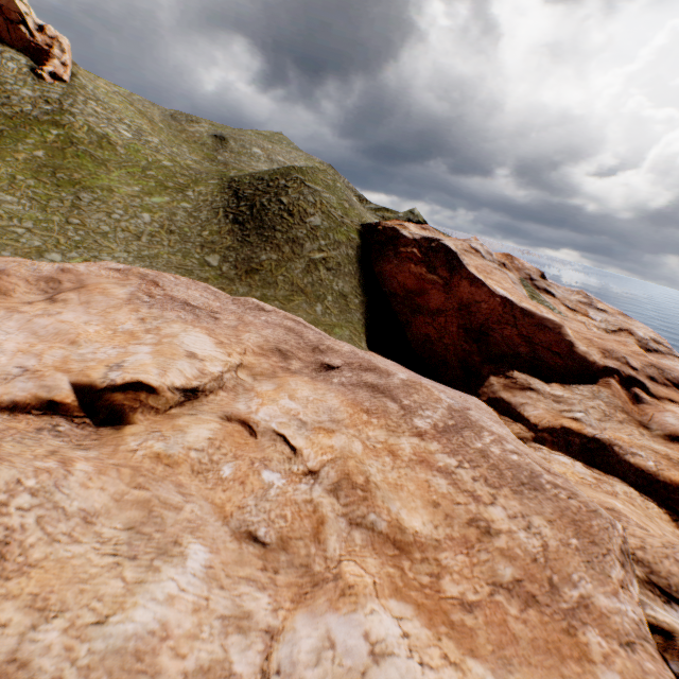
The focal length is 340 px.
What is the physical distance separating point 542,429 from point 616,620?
1442cm

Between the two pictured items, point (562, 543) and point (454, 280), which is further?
point (454, 280)

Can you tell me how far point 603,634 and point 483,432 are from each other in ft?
24.6

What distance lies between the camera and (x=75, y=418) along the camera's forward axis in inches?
505

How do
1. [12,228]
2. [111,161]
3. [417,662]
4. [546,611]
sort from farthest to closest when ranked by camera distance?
1. [111,161]
2. [12,228]
3. [546,611]
4. [417,662]

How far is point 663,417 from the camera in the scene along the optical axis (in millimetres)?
25156

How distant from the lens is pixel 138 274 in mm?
22094

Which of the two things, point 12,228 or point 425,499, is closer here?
point 425,499

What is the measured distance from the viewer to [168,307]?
20203mm

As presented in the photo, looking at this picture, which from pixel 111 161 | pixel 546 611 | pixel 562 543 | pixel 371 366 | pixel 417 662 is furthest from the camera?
pixel 111 161

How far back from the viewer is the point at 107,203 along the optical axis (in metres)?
29.0

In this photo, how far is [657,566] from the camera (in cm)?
1259

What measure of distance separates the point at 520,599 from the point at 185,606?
9451mm

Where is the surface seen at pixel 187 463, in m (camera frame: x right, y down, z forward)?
(-5.59, 4.54, 12.47)

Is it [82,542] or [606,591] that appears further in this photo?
[606,591]

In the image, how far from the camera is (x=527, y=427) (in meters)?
23.4

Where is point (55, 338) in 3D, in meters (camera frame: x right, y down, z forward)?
(-13.05, -0.02, 15.61)

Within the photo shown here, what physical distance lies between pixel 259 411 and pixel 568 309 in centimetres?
4029

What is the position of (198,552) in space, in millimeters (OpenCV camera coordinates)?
(-4086, 6182, 9867)

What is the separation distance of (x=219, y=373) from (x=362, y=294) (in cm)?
1791

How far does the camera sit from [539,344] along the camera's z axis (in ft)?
92.1

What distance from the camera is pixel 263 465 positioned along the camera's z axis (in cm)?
1323

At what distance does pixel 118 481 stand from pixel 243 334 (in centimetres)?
1019
